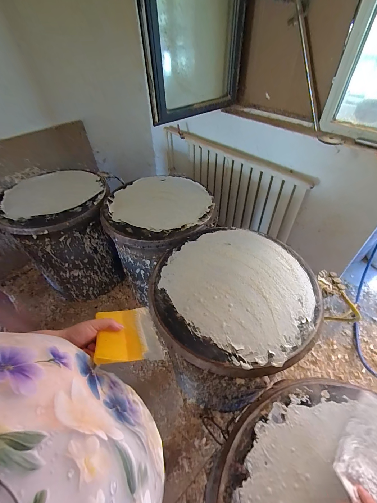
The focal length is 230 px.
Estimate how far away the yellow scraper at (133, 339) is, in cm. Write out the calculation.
Endpoints: (93, 354), (164, 354)
Real size ≈ 13.5 cm
Apparent size = 164 - 93 = 71 px
Depth = focal length · real size / apparent size = 230 · 13.5 / 71 = 43.7 cm
